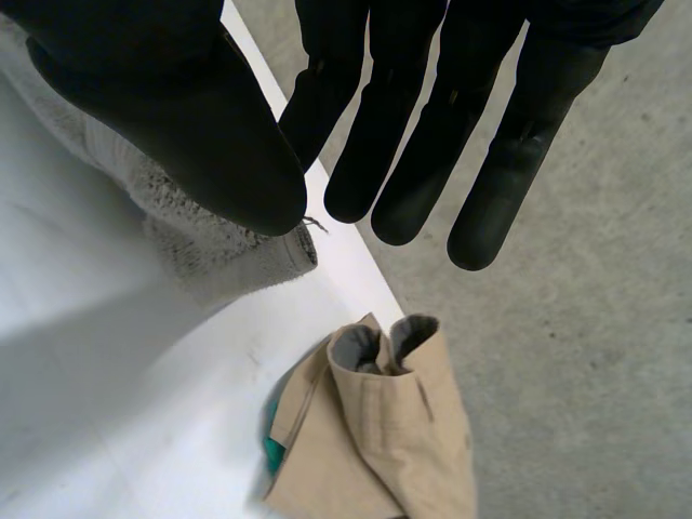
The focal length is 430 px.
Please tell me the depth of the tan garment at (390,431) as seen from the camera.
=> 12.2 in
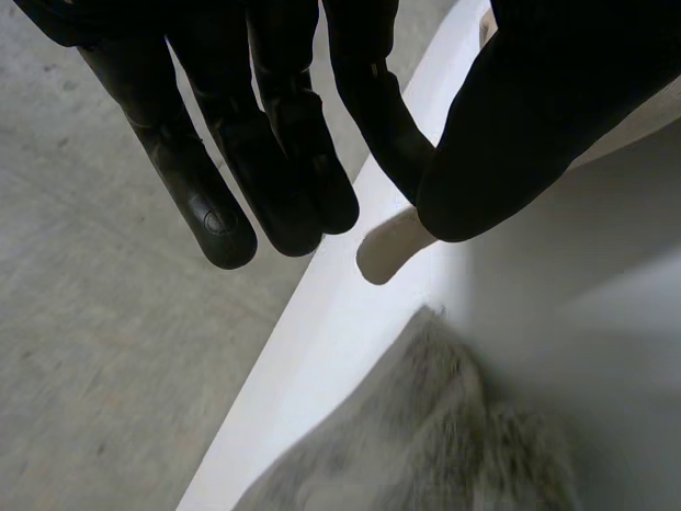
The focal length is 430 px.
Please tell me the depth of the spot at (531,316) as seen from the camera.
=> 6.2 in
